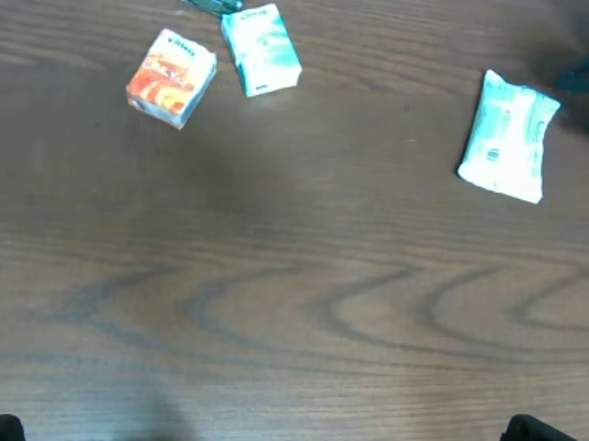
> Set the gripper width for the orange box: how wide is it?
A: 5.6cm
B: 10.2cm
A
